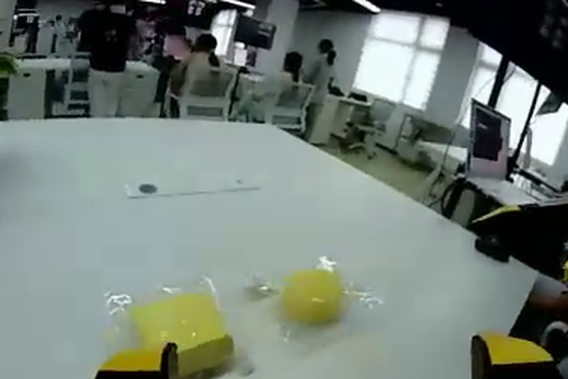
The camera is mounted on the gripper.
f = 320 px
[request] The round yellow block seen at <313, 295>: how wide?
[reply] ~0.08 meters
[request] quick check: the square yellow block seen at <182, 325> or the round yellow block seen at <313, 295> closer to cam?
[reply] the square yellow block
